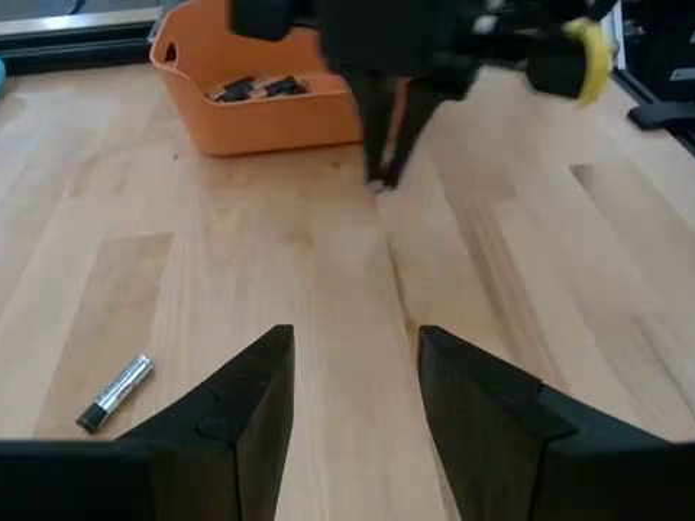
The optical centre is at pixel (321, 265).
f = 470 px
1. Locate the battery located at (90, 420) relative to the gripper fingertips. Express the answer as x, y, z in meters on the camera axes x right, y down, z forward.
(-0.118, 0.053, 0.108)
